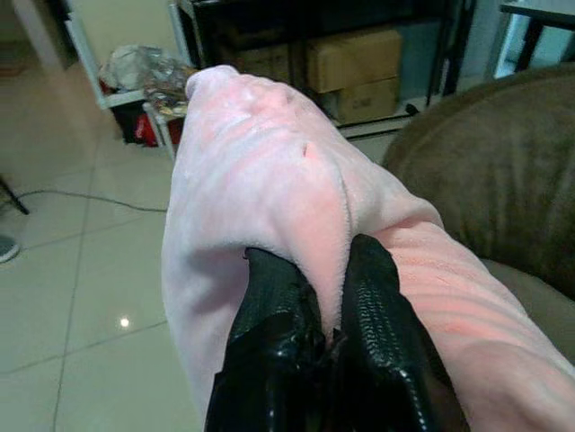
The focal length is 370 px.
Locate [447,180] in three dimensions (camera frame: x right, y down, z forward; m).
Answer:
(0.271, -0.053, 0.618)

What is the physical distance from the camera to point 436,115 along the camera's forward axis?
0.635 meters

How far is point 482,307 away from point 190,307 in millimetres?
98

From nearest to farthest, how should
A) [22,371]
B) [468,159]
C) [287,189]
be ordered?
[287,189] < [468,159] < [22,371]

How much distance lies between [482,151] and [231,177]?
59.3 centimetres

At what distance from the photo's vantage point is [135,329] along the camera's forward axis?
1072 millimetres

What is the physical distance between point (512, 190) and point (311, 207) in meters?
0.636

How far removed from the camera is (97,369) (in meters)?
0.990

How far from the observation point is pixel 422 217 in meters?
0.151

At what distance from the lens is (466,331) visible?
0.305 feet

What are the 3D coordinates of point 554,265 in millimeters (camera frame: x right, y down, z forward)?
(443, 88, 604)

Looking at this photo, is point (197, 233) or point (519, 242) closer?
point (197, 233)

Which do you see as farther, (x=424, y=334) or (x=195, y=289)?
(x=195, y=289)

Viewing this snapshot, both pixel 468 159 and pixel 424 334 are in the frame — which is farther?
pixel 468 159

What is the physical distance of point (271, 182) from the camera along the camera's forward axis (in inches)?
3.59

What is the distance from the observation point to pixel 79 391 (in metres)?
0.953

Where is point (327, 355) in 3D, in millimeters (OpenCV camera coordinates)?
(7, 25, 63)

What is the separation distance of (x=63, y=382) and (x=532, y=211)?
1.163 metres

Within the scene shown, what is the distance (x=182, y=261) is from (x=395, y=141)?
0.602m

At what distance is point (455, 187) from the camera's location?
620 mm

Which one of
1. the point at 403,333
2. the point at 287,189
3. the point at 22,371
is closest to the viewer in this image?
the point at 403,333

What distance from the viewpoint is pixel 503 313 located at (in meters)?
0.110

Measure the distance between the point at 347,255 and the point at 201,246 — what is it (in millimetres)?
59
